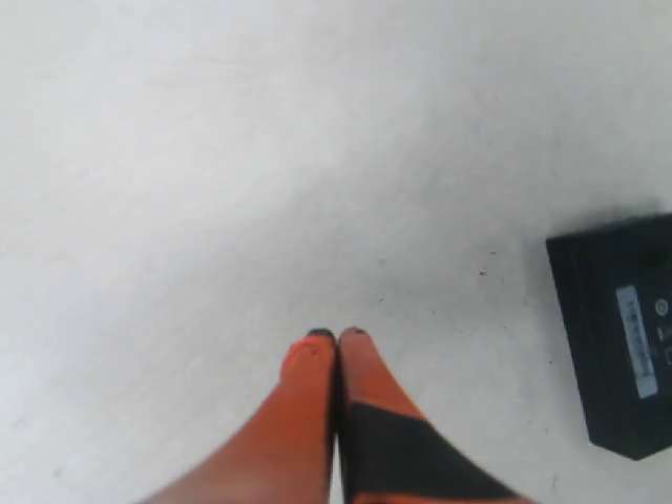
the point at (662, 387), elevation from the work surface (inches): 1
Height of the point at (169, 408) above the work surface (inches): 0
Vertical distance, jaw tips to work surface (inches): 2
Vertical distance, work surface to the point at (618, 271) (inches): 1
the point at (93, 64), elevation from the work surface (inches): 0
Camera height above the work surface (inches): 7
